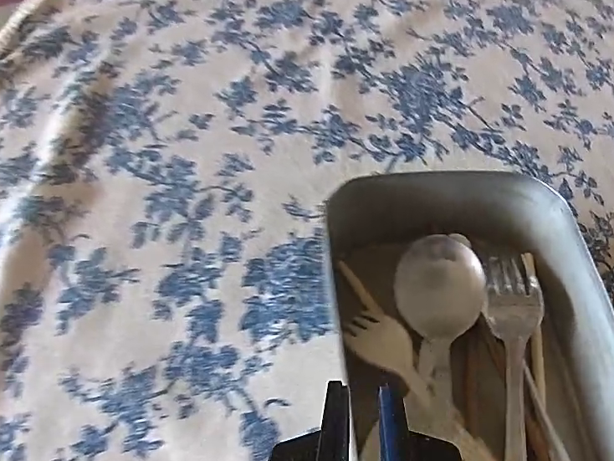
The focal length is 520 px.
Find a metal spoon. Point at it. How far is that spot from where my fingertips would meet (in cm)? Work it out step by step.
Where the fingertips would meet: at (363, 404), depth ≈ 13.1 cm
Metal spoon: at (437, 279), depth ≈ 23.9 cm
Forward = object depth − fingertip depth = 23.9 − 13.1 = 10.8 cm
Right of the fingertips ≈ 3.5 cm
Down from the fingertips ≈ -3.0 cm
Straight-line distance = √(forward² + right² + down²) = √(10.8² + 3.5² + (-3.0)²) = 11.7 cm
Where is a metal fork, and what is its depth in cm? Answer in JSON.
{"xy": [512, 309], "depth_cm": 23.8}
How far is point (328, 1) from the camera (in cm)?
46.5
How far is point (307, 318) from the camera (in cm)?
25.8
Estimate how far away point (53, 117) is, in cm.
33.9
